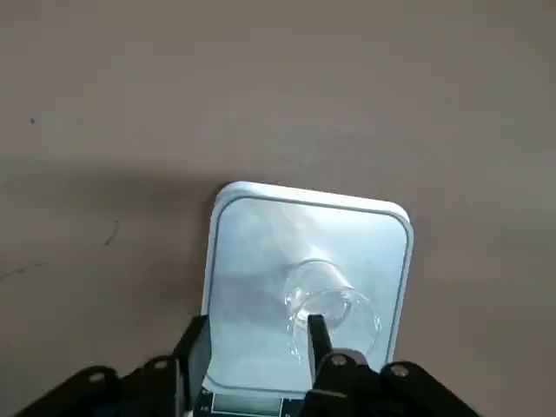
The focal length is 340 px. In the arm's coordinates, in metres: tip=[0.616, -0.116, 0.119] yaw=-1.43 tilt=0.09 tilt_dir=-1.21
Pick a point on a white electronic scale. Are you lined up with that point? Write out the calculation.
White electronic scale: at (228, 286)
Going straight down, the gripper lands at: (256, 278)
Offset right in the picture ≈ -0.020 m
Offset up in the picture ≈ -0.004 m
Picture right, in the arm's axes = (cos(yaw), sin(yaw)) = (cos(-1.43), sin(-1.43)) = (0.140, -0.990)
Picture up, in the arm's axes = (-sin(yaw), cos(yaw)) = (0.990, 0.140)
Move = offset right × picture right + offset up × picture up = -0.020 × (0.140, -0.990) + (-0.004) × (0.990, 0.140) = (-0.007, 0.019) m
Goal = tip + move = (0.616, -0.116) + (-0.007, 0.019) = (0.609, -0.097) m
Distance to move = √((-0.007)² + 0.019²) = 0.02025 m
Lined up (within 0.02 m)? 0.02025 ≥ 0.02, so no
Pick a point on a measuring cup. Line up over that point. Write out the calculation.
Measuring cup: at (334, 304)
Going straight down, the gripper lands at: (256, 278)
Offset right in the picture ≈ 0.047 m
Offset up in the picture ≈ -0.009 m
Picture right, in the arm's axes = (cos(yaw), sin(yaw)) = (cos(-1.43), sin(-1.43)) = (0.140, -0.990)
Picture up, in the arm's axes = (-sin(yaw), cos(yaw)) = (0.990, 0.140)
Move = offset right × picture right + offset up × picture up = 0.047 × (0.140, -0.990) + (-0.009) × (0.990, 0.140) = (-0.002, -0.048) m
Goal = tip + move = (0.616, -0.116) + (-0.002, -0.048) = (0.614, -0.164) m
Distance to move = √((-0.002)² + (-0.048)²) = 0.048 m
Lined up to begin with (within 0.02 m)? 0.048 ≥ 0.02, so no
